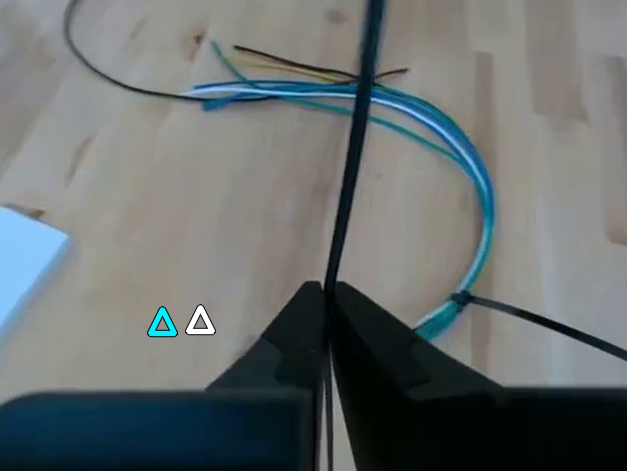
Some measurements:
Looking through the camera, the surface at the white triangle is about 23.5cm away.
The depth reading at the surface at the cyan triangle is 23.3cm.
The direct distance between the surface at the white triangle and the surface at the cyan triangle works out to 2.1cm.
